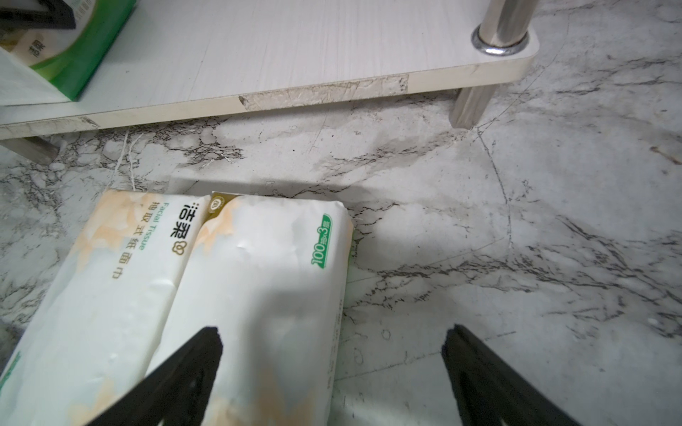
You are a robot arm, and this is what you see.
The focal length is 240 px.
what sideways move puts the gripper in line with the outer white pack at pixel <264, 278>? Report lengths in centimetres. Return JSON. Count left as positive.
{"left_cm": 3.6}
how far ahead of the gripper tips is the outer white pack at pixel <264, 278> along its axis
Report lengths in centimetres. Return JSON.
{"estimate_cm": 3.1}
